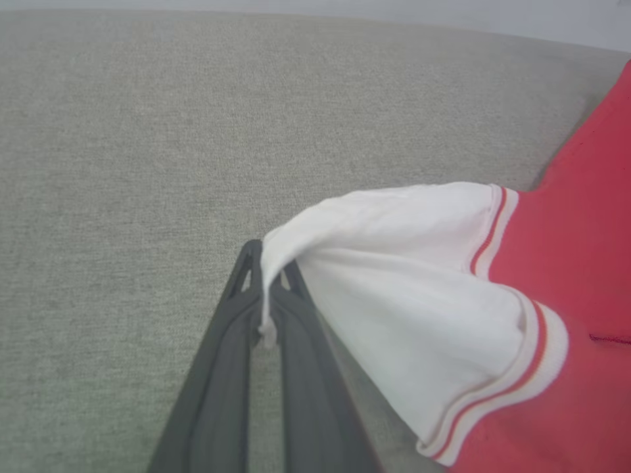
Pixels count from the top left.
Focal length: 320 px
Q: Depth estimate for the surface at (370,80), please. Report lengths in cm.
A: Approximately 27.1cm
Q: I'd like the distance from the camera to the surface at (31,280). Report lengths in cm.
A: Approximately 13.4cm
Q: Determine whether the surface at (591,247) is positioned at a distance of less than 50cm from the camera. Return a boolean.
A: True
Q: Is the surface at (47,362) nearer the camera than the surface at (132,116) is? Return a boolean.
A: True
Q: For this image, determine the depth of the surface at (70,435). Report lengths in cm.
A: Approximately 11.2cm
